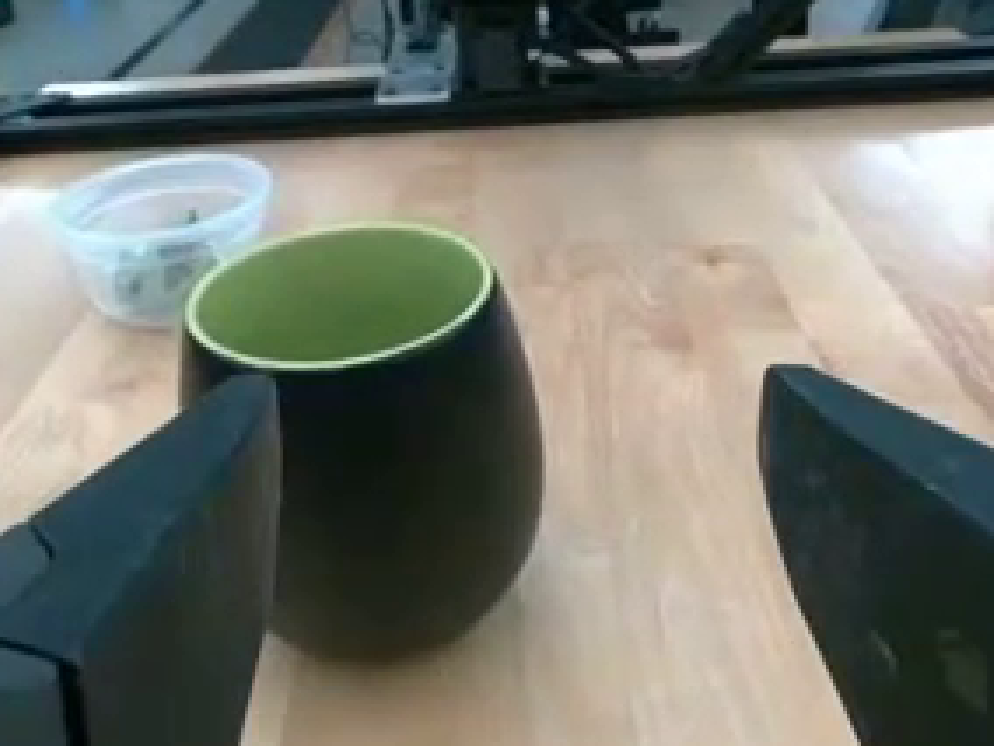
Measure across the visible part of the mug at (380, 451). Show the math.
Actual size ≈ 12.3 cm
Edges: (303, 237), (449, 639)
Size in pixels = √((449 − 303)² + (639 − 237)²) = 428 px
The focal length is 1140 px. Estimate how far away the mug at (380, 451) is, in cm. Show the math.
Depth = focal length × actual size ÷ size in pixels = 1140 × 12.3 ÷ 428 = 32.8 cm
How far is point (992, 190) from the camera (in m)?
0.59
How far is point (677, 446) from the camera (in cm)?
40.9
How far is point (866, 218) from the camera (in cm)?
57.4
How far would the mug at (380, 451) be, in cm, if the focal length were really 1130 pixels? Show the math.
Depth = focal length × actual size ÷ size in pixels = 1130 × 12.3 ÷ 428 = 32.5 cm
